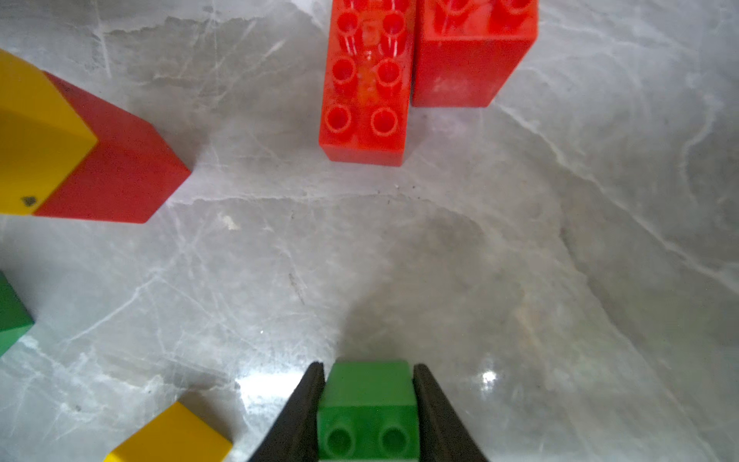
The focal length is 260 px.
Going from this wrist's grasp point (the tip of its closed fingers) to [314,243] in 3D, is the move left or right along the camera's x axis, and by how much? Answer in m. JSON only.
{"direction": "left", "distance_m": 0.024}

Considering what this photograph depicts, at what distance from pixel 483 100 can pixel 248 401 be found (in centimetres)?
15.4

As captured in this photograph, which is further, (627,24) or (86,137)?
(627,24)

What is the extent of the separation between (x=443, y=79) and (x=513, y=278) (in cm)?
7.7

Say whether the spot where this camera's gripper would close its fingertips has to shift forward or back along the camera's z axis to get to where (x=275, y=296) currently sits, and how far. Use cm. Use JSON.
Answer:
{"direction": "forward", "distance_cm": 1.8}

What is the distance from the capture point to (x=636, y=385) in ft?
0.334

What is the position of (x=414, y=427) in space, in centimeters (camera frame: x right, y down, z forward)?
(1.4, 5.6, 7.8)

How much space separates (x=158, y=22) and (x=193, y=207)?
8.4 centimetres

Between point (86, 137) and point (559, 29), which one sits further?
point (559, 29)

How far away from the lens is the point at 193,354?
0.378 feet

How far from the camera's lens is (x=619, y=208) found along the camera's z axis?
10.4cm

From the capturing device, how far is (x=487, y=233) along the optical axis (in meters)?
0.108

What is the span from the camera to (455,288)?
0.354 ft

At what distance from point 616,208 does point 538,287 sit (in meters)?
0.043

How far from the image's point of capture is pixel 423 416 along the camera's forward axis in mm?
76

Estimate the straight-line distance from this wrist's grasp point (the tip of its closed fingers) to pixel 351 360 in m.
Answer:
0.017

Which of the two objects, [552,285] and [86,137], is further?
[552,285]

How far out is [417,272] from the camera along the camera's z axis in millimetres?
109

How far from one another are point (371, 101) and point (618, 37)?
107mm

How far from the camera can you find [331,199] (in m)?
0.113

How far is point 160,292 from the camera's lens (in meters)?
0.117

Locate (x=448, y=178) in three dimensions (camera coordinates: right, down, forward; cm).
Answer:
(3.4, -2.0, 11.0)

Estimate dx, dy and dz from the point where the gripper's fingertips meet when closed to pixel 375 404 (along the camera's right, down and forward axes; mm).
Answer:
(2, -1, -16)

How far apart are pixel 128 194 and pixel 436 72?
12.3cm

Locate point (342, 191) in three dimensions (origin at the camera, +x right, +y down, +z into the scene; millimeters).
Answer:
(-11, -16, 113)
